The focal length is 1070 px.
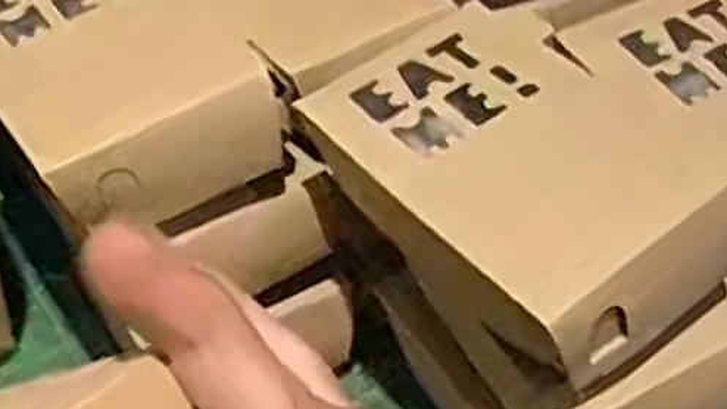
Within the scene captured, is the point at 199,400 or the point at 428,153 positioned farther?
the point at 428,153

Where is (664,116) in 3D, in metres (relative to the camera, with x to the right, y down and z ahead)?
(0.115, -0.034, 0.401)

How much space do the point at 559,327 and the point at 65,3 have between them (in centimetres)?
25.5

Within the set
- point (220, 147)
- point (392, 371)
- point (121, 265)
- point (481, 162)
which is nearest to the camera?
point (121, 265)

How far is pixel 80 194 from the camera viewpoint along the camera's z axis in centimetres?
39.6

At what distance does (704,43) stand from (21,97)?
0.271m

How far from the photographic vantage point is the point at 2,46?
0.442 meters

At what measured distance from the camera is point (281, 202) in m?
0.442

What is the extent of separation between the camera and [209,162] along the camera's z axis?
412 mm

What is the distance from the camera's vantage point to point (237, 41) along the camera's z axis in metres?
0.437

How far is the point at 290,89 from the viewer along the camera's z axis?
0.428 meters

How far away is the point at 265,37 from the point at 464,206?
0.132 meters

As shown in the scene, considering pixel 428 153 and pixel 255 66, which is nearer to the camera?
pixel 428 153

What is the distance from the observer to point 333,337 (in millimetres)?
487

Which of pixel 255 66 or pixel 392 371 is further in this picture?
pixel 392 371

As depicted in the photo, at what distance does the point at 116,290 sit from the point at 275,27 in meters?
0.268

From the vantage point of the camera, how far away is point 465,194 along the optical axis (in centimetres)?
36.4

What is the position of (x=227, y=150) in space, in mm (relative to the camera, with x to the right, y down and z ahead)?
(-51, -21, 413)

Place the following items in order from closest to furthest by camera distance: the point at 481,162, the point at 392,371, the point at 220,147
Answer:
the point at 481,162 < the point at 220,147 < the point at 392,371

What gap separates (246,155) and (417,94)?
0.070m

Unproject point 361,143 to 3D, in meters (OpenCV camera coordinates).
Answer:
(-0.001, -0.022, 0.388)

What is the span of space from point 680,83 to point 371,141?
0.435ft

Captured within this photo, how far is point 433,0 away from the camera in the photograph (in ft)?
1.510
